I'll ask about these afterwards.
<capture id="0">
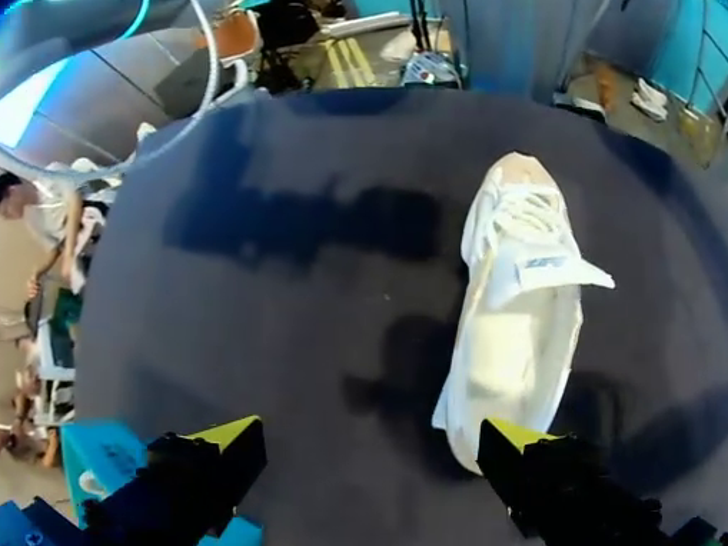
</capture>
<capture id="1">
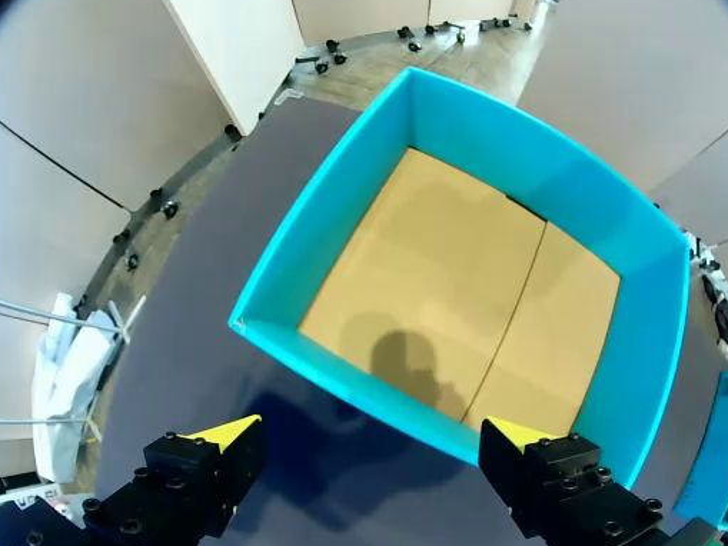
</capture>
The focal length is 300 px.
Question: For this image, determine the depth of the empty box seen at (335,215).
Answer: Approximately 28.6 centimeters.

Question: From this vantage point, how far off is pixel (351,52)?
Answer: Maybe 161.4 centimeters.

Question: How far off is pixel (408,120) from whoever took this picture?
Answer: Roughly 32.6 centimeters from the viewpoint.

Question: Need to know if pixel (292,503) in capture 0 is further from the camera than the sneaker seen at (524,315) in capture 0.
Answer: yep

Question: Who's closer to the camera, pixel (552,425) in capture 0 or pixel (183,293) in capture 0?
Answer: Pixel (552,425) in capture 0 is closer.

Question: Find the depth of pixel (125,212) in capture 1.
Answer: It's about 116.4 centimeters away.

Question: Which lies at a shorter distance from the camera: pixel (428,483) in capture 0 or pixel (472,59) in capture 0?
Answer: Pixel (428,483) in capture 0, by the look of it.

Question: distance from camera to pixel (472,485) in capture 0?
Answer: It's roughly 23.0 centimeters from the lens.

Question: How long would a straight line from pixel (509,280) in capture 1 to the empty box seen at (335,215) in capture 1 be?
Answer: Around 21.4 centimeters.

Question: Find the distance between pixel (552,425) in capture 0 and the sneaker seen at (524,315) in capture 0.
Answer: The distance is about 12.1 centimeters.

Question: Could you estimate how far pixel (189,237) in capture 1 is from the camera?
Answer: About 38.3 centimeters.

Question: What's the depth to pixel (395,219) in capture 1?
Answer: 35.9 centimeters, roughly.

